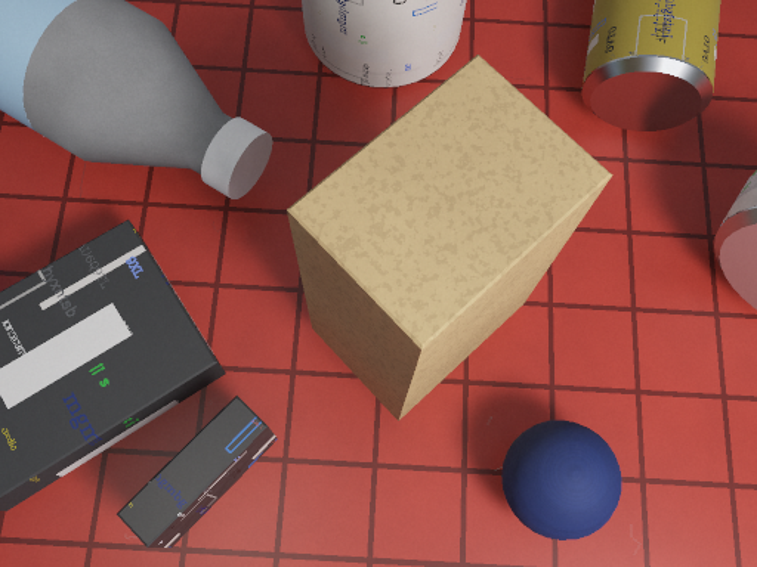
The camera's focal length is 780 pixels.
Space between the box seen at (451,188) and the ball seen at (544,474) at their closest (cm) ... 3.6
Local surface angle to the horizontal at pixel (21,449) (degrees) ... 0
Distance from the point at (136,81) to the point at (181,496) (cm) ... 15.3
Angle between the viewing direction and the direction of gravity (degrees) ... 18
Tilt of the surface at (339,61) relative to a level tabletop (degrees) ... 90
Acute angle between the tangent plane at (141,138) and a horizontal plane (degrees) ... 59
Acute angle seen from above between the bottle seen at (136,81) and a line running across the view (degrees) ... 32
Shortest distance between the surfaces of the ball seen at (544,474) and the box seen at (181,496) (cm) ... 8.6
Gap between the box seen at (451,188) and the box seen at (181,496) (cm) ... 4.0
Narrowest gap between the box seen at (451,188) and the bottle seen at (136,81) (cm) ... 5.5
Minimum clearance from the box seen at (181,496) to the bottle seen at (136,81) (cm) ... 8.0
